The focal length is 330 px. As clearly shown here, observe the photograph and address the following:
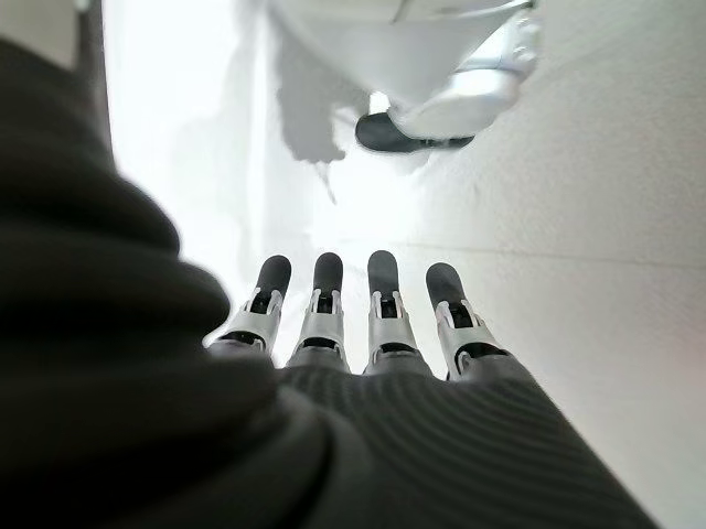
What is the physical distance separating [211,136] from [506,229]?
51.9 cm

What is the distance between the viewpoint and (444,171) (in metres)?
0.541

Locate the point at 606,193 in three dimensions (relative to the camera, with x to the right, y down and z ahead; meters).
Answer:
(0.462, -0.120, 0.533)

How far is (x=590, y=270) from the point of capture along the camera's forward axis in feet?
1.842

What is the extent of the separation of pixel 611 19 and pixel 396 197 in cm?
41.6

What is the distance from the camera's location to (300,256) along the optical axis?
0.584 m

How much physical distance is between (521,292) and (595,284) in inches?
4.98

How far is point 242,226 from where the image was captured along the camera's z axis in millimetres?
579

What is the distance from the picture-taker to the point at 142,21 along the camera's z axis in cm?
50.0

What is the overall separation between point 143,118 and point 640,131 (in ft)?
2.639

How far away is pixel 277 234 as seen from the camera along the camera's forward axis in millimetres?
580

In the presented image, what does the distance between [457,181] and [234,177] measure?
0.374m

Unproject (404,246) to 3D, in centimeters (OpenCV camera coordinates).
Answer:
(13.9, -3.6, 57.0)

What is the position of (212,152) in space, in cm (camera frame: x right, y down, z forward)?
(-18.8, -19.1, 54.8)

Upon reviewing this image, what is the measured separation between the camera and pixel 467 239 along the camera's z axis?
563 mm

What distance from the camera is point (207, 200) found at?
570 mm

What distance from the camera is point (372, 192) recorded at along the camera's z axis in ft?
1.817

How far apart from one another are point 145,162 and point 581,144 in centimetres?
71.7
